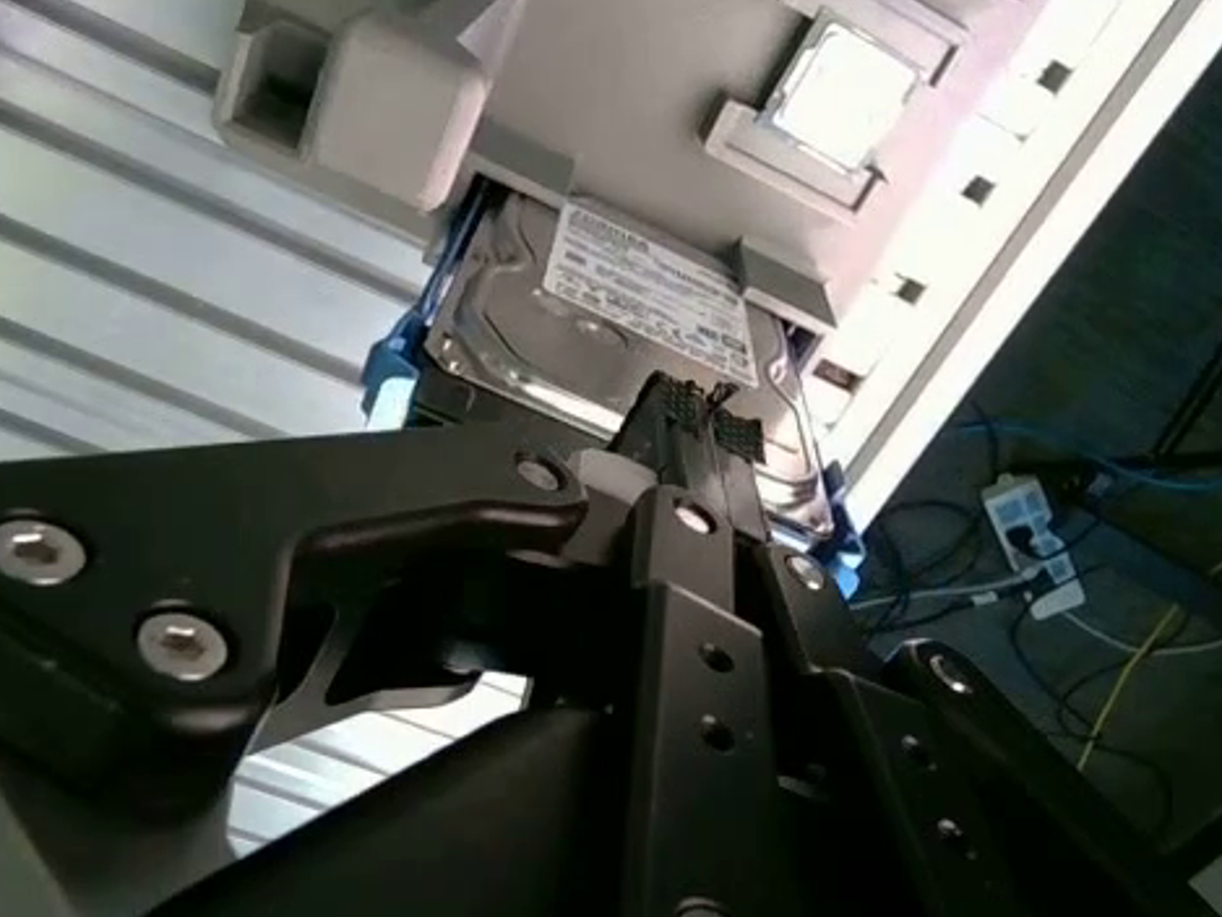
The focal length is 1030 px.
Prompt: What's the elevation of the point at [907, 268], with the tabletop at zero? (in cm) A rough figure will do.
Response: approx. 0 cm

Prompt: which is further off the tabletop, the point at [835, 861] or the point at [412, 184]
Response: the point at [835, 861]

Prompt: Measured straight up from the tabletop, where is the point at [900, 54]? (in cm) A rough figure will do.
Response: approx. 2 cm

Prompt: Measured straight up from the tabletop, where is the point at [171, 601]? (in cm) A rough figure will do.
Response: approx. 29 cm

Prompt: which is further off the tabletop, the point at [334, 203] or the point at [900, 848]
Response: the point at [900, 848]

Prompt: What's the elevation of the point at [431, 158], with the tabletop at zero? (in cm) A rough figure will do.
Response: approx. 14 cm

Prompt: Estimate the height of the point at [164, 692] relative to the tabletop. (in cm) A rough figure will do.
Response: approx. 30 cm

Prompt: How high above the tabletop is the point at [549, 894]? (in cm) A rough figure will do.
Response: approx. 30 cm

